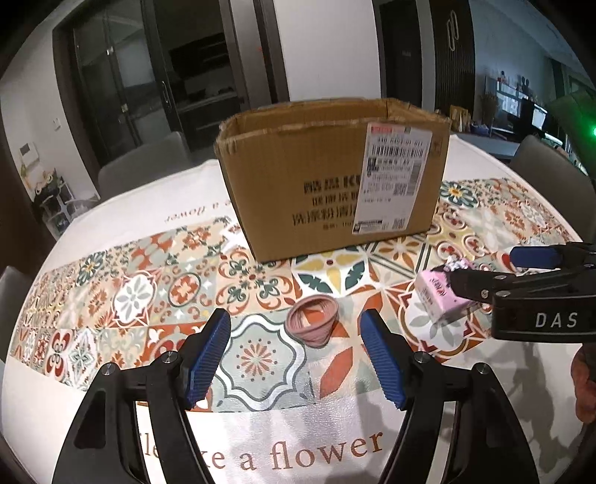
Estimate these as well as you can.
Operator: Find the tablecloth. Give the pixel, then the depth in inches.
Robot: (x=112, y=298), 10.2 inches
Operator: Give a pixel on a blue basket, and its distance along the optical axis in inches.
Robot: No blue basket in view, so I can't say.
